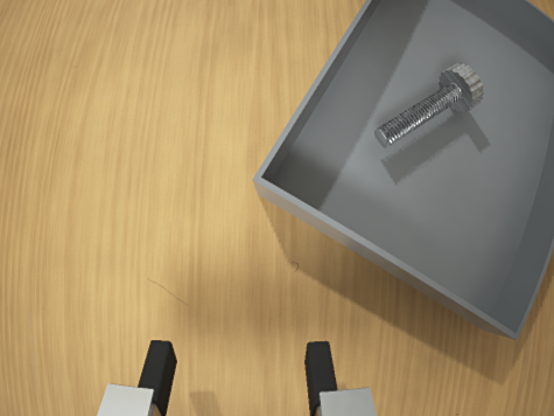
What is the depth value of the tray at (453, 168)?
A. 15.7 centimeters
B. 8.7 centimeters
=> A
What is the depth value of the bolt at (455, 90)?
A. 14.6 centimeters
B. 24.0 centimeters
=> A
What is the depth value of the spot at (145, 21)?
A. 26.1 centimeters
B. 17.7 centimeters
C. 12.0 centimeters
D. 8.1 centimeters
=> B
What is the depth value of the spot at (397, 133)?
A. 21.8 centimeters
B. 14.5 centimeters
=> B
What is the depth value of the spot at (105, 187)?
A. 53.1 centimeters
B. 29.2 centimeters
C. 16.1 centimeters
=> C
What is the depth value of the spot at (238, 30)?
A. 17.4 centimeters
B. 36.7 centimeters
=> A
